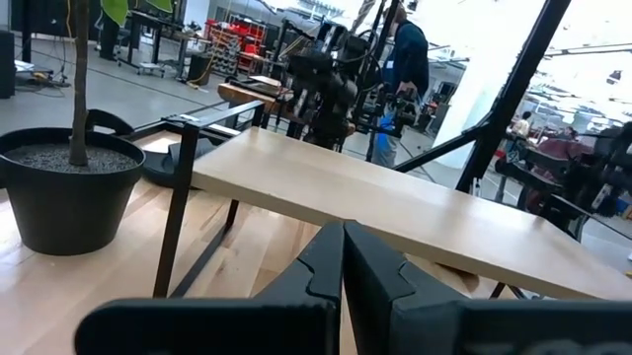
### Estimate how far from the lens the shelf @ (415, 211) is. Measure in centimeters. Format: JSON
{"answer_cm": 31.4}

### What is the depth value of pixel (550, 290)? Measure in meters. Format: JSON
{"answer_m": 0.253}

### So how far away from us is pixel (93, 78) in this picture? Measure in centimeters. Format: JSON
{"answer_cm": 430.4}

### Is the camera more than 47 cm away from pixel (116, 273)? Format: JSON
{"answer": false}

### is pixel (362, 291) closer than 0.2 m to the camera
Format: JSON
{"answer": true}

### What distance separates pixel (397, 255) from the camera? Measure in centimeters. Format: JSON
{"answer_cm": 7.7}

